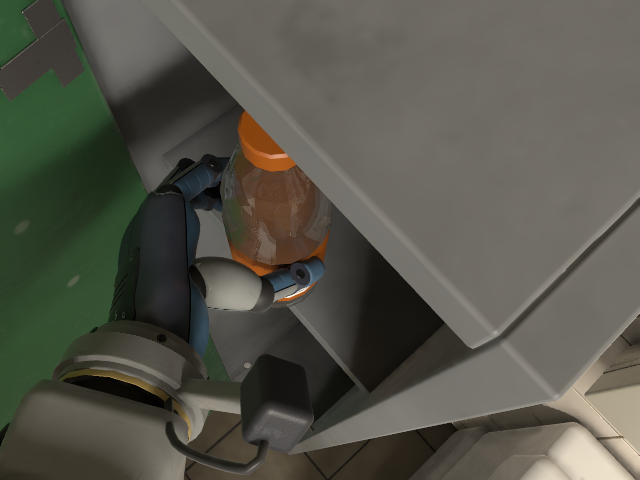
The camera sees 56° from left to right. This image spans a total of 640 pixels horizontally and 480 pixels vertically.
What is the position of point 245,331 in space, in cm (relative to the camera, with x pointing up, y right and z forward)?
(-21.0, -17.1, 137.1)

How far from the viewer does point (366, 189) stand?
154 millimetres

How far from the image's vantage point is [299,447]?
1.08 meters

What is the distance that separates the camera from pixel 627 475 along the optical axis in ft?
3.72

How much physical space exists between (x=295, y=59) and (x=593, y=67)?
0.285ft

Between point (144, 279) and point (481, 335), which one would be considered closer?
point (481, 335)

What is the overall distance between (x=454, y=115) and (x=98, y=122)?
280 mm

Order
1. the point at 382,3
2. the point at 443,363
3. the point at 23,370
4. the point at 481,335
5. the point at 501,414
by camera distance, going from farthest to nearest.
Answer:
the point at 501,414
the point at 23,370
the point at 443,363
the point at 382,3
the point at 481,335

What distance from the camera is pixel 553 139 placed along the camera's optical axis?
0.16 m

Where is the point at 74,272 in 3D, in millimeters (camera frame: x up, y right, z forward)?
(-26, -198, 481)

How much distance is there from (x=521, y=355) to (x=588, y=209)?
45mm

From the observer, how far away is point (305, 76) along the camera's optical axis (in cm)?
16.4

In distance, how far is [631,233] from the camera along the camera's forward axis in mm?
156

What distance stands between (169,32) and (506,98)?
0.29 meters

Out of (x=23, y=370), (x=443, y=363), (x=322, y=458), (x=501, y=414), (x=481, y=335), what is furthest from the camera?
(x=322, y=458)

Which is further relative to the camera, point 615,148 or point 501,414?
point 501,414

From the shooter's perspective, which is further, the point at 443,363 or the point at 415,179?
the point at 443,363

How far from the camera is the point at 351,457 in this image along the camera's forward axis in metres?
1.84

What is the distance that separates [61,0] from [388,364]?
0.33m

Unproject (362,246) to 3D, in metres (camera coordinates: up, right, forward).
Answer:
(-0.005, 0.035, 0.492)

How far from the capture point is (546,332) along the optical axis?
14.5 centimetres

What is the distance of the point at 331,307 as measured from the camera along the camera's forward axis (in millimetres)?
472

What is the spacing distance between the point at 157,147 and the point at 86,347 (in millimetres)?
284
